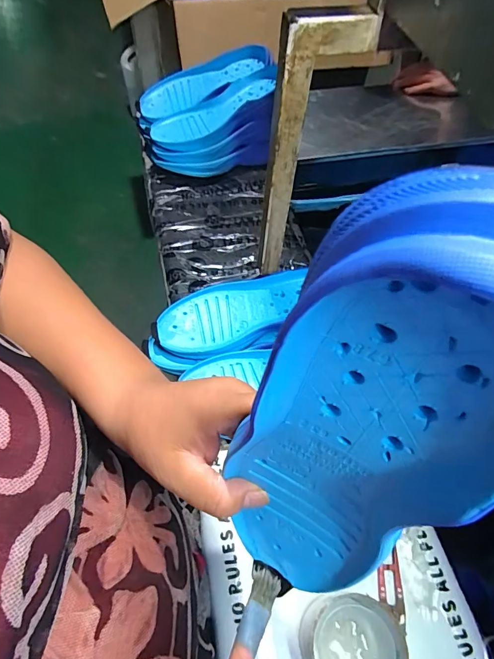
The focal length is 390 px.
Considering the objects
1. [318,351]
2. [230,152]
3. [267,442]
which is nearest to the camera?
[318,351]

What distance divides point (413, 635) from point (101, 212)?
1.836 m

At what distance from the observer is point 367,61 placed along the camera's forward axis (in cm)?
36.9

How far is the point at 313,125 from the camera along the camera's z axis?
873 mm

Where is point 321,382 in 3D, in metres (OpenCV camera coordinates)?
(0.025, 0.019, 0.133)

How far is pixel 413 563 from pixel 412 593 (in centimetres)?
2.8

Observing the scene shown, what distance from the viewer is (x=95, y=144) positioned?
2.027 metres

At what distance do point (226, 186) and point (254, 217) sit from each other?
0.286ft

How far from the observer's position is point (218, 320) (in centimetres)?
52.6

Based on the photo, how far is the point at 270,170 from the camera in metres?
0.438

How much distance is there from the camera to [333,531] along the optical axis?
0.664 feet

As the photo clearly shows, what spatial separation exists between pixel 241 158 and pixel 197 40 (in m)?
0.666

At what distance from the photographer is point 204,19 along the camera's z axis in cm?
111.6

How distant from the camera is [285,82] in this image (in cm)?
36.1

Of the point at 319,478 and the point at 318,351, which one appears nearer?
the point at 318,351

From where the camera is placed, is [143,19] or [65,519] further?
[143,19]

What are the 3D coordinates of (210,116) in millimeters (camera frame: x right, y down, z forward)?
(-65, -374, 734)

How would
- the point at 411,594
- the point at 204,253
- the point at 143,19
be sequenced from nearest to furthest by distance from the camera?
the point at 411,594
the point at 204,253
the point at 143,19

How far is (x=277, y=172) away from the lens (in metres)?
0.432

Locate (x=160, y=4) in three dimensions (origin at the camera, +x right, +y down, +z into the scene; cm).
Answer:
(-22.9, -84.8, 111.2)

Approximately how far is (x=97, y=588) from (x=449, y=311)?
9.77 inches

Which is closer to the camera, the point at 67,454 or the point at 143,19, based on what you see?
the point at 67,454

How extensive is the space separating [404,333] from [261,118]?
69.6 cm
